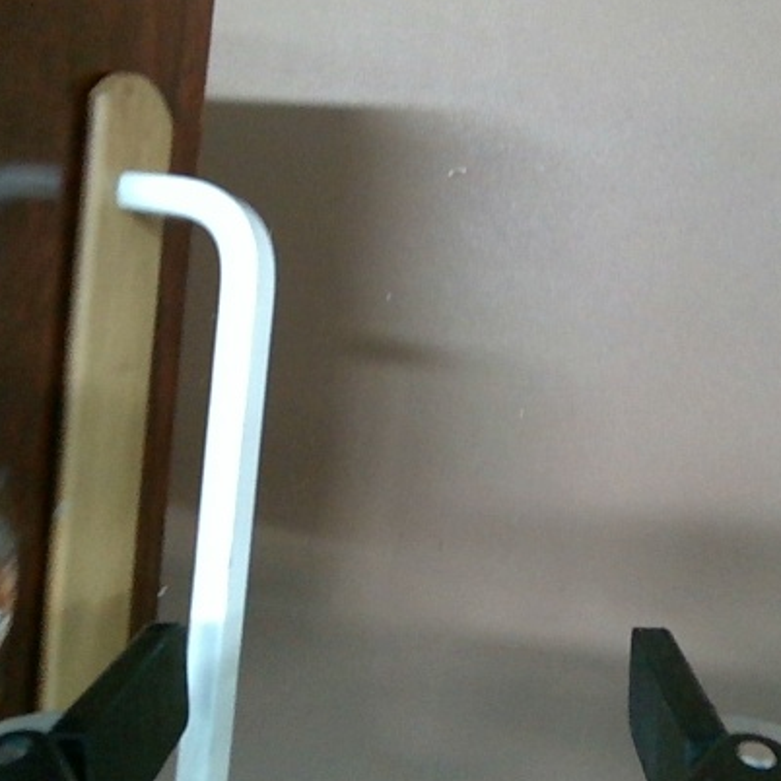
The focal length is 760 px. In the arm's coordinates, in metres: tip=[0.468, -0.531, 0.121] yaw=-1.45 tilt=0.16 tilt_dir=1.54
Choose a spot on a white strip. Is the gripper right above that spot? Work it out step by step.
White strip: pixel (162, 195)
Where the gripper would land: (486, 497)
Error right in the picture ≈ -0.047 m
Error up in the picture ≈ 0.097 m
Picture right, in the arm's axes = (cos(yaw), sin(yaw)) = (cos(-1.45), sin(-1.45)) = (0.121, -0.993)
Picture up, in the arm's axes = (-sin(yaw), cos(yaw)) = (0.993, 0.121)
Move = error right × picture right + error up × picture up = -0.047 × (0.121, -0.993) + 0.097 × (0.993, 0.121) = (0.091, 0.058) m
Goal = tip + move = (0.468, -0.531) + (0.091, 0.058) = (0.559, -0.473) m
Length of the move = √(0.091² + 0.058²) = 0.108 m
Lined up (within 0.02 m)? 0.108 ≥ 0.02, so no
